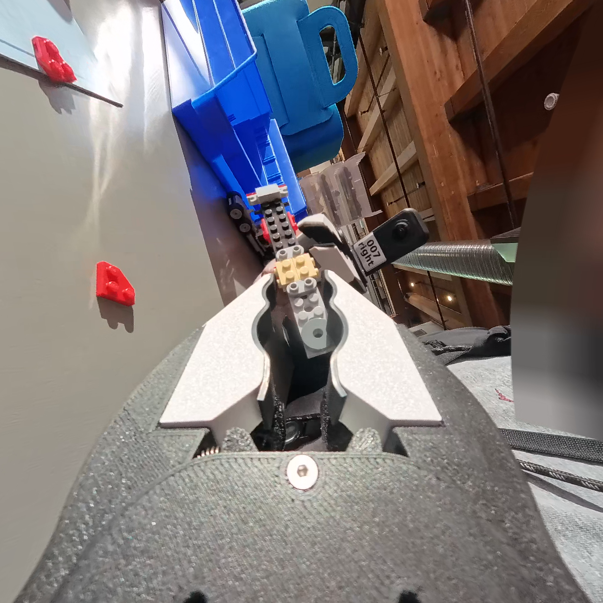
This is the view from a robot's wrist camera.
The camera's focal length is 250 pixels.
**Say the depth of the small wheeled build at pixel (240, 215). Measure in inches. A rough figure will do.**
13 inches

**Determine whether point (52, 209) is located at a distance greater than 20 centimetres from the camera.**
no

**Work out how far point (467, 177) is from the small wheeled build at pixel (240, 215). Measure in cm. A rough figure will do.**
431 centimetres

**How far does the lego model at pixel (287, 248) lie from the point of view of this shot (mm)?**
151 millimetres

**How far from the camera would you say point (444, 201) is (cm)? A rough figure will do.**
360 centimetres

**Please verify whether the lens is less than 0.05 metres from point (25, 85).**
no

